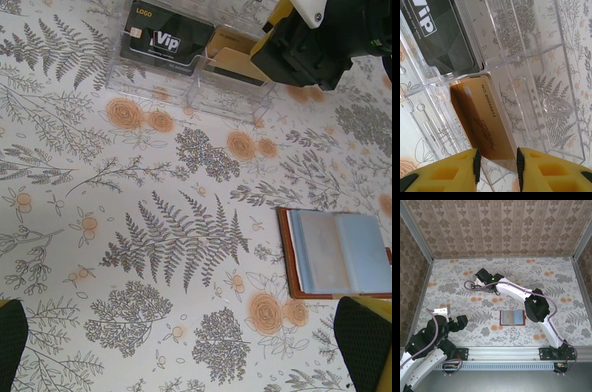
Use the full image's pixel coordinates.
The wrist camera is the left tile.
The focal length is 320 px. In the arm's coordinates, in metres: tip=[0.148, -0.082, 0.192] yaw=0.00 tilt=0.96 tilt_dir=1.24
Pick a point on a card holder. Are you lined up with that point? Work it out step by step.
Card holder: at (338, 253)
Where the gripper would land if it went straight down: (80, 332)
Gap right in the picture: about 0.281 m
Gap up in the picture: about 0.084 m
Picture right, in the arm's axes = (cos(yaw), sin(yaw)) = (cos(0.00), sin(0.00)) = (1.000, 0.000)
Picture up, in the arm's axes = (-sin(yaw), cos(yaw)) = (0.000, 1.000)
Move = gap right * picture right + gap up * picture up = 0.281 * (1.000, 0.000) + 0.084 * (0.000, 1.000) = (0.281, 0.084) m
Goal = tip + move = (0.148, -0.082) + (0.281, 0.084) = (0.429, 0.002) m
Length of the move = sqrt(0.281^2 + 0.084^2) = 0.293 m
Lined up (within 0.02 m)? 0.293 >= 0.02, so no
